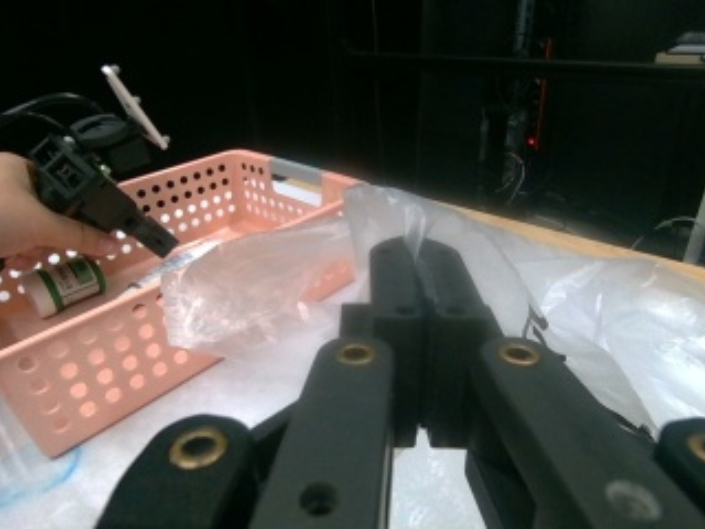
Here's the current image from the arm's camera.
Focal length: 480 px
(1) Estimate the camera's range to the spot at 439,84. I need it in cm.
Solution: 144.1 cm
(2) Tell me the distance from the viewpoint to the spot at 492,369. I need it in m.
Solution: 0.069 m
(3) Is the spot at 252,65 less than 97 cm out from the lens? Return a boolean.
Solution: False
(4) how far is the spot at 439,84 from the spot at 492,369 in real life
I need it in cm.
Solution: 150.2 cm
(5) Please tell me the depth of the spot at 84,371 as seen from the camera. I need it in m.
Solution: 0.272 m
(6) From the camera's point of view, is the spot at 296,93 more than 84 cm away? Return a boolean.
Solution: True
